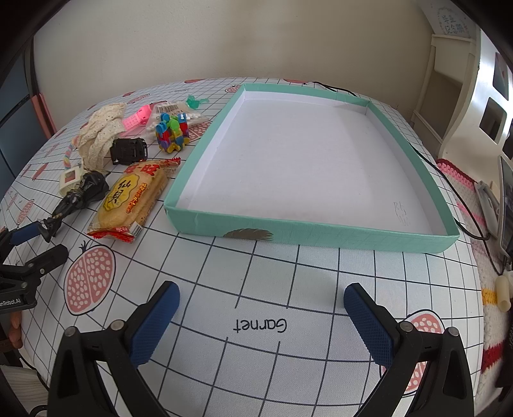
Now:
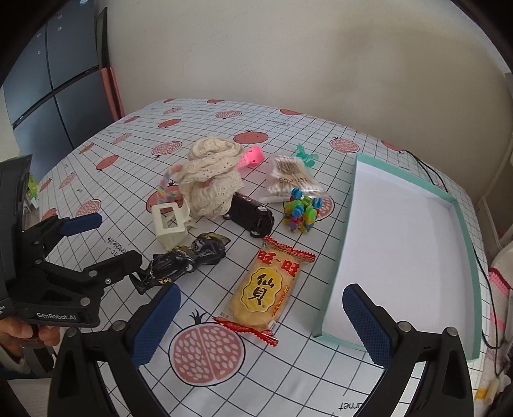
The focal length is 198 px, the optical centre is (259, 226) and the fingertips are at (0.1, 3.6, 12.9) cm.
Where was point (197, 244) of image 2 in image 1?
[82, 180]
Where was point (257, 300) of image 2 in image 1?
[114, 200]
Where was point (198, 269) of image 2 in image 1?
[88, 207]
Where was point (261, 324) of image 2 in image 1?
[116, 222]
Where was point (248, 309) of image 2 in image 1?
[107, 211]
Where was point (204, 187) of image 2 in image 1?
[94, 142]
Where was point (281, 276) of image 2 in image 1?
[139, 176]
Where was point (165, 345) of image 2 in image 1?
[61, 281]
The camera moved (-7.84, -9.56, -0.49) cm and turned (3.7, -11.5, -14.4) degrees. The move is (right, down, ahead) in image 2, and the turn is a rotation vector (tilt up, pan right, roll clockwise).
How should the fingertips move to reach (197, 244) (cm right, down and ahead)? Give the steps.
In image 1: (82, 180)
Lens distortion: too large to triangulate
Estimated depth ≈ 18.2 cm
Right of the camera ≈ -6.0 cm
Down from the camera ≈ 1.7 cm
From the fingertips = (right, down, depth) - fingertips = (-6.0, 1.7, 18.2) - (0.1, 3.6, 12.9) = (-6.1, -1.9, 5.3) cm
Between the fingers? no
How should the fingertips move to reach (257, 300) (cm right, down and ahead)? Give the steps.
In image 1: (114, 200)
Lens distortion: too large to triangulate
Estimated depth ≈ 15.0 cm
Right of the camera ≈ -0.2 cm
Down from the camera ≈ 6.0 cm
From the fingertips = (right, down, depth) - fingertips = (-0.2, 6.0, 15.0) - (0.1, 3.6, 12.9) = (-0.3, 2.4, 2.1) cm
Between the fingers? no
